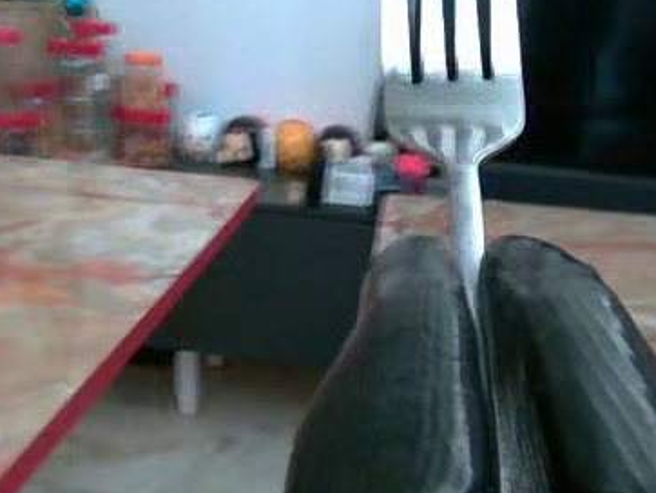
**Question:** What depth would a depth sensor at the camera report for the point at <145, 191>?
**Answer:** approx. 0.876 metres

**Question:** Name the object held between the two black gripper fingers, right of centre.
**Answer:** It is a silver metal fork.

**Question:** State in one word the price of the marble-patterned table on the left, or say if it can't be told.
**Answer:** Unknown

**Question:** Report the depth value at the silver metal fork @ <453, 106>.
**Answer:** approx. 0.122 metres

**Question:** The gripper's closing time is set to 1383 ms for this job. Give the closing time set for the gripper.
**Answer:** 1383 ms

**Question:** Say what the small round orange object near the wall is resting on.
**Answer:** It is resting on top of a dark, low cabinet.

